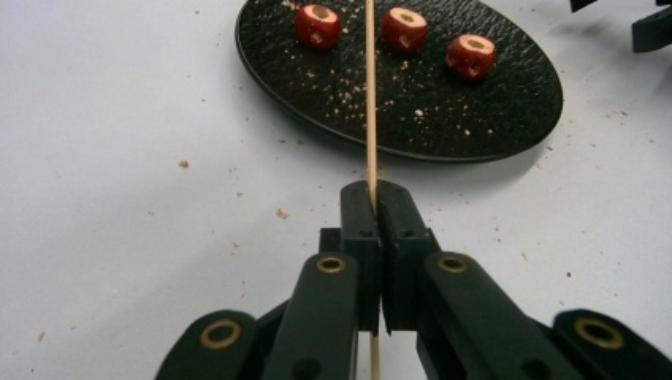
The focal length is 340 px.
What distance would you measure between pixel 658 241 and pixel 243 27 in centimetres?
25.8

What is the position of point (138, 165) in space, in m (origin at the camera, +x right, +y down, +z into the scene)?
(-0.093, -0.011, 0.161)

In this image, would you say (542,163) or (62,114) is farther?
(542,163)

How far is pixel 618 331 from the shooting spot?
0.06m

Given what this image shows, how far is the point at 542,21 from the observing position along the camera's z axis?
327 millimetres

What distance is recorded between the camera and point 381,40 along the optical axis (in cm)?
24.2

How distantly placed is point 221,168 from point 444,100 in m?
0.14

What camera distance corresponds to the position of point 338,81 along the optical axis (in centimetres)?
20.5

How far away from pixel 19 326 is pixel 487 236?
18.9 cm

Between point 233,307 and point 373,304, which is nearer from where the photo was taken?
point 373,304

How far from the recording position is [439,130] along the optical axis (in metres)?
0.19

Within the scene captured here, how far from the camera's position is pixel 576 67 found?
0.28 metres

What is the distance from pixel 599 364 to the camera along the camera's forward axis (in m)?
0.05

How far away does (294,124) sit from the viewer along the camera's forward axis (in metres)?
0.19

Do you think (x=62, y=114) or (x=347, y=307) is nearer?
(x=347, y=307)

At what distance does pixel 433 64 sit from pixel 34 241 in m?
0.24

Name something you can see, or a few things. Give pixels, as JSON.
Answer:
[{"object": "thin wooden skewer", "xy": [368, 95]}]

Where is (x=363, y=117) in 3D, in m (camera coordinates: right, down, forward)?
(0.015, -0.038, 0.183)
